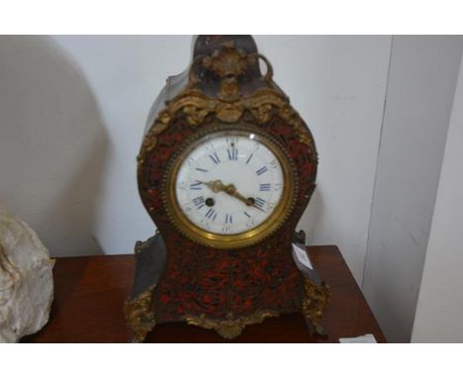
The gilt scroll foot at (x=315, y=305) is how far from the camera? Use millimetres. About 805 millimetres
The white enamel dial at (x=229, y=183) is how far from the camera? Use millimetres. About 740 millimetres
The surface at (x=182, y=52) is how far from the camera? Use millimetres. About 908 millimetres
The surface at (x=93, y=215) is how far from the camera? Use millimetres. About 996 millimetres
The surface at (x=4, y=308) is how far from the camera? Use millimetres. About 763 millimetres
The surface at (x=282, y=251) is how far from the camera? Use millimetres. About 783 millimetres
